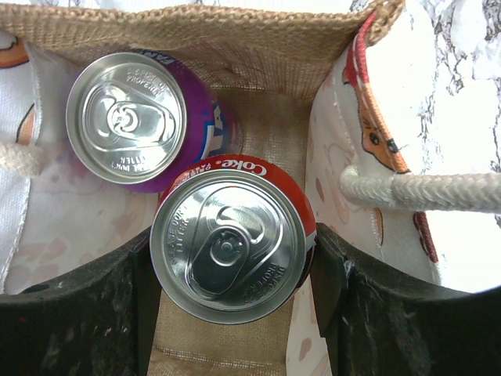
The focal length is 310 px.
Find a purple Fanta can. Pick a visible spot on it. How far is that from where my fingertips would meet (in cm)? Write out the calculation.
Where the fingertips would meet: pixel (237, 227), depth ≈ 14.9 cm
Purple Fanta can: pixel (145, 119), depth ≈ 12.4 cm
Ahead = object depth - fingertip depth = 12.4 - 14.9 = -2.5 cm
Right of the fingertips ≈ -3.6 cm
Down from the fingertips ≈ -4.7 cm
Distance = √(ahead² + right² + down²) = √((-2.5)² + (-3.6)² + (-4.7)²) = 6.4 cm
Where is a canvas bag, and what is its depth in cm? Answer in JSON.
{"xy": [95, 33], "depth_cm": 10.5}
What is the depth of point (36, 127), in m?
0.119
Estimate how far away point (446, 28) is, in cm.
20.9
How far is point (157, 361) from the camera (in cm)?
24.8
